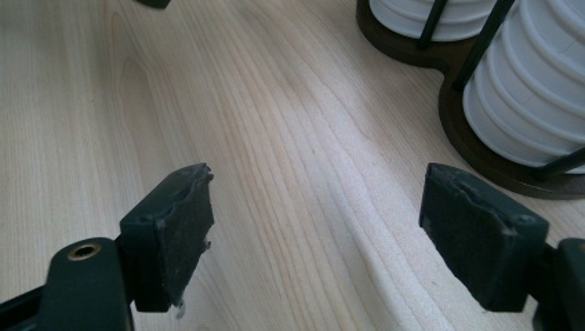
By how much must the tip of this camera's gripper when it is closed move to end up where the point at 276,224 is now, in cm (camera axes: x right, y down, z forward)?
(-1.7, 2.6, 5.6)

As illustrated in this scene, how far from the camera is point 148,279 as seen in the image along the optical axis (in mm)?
68

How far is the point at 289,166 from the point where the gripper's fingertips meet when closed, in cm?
7.1

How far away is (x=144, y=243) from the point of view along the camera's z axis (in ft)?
0.215

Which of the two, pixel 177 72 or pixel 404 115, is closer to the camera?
pixel 404 115

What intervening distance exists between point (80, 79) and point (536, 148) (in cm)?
29.7

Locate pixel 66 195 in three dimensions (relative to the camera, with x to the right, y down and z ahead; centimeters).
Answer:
(-14.4, 1.9, 19.0)

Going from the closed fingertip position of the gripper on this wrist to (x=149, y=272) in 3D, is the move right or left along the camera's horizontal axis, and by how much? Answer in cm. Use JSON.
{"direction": "left", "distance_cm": 4.1}

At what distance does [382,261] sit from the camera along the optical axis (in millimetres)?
155

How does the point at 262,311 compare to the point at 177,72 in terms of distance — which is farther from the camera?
the point at 177,72

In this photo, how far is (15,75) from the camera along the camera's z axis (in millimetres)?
239

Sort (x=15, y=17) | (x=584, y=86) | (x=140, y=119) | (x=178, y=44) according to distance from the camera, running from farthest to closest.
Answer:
1. (x=15, y=17)
2. (x=178, y=44)
3. (x=140, y=119)
4. (x=584, y=86)

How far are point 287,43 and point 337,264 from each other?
0.159 meters

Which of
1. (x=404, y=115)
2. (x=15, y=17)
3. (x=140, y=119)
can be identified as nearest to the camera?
(x=404, y=115)

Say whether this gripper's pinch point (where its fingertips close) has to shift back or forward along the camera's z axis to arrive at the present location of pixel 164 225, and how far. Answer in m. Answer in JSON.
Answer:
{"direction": "back", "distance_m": 0.046}

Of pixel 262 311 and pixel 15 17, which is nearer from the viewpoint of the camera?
pixel 262 311

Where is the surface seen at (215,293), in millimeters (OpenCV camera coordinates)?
(-40, 67, 157)

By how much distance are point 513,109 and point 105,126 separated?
9.56 inches

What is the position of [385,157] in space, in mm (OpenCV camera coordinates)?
(55, -4, 177)

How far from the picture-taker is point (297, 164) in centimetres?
18.2

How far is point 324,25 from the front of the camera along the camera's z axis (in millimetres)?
225

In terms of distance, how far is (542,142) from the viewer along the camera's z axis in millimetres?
134

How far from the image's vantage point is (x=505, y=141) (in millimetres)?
149

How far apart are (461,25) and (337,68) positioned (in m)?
0.078

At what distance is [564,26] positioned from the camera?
0.342ft

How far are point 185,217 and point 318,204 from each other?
103 mm

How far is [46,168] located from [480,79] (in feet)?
0.886
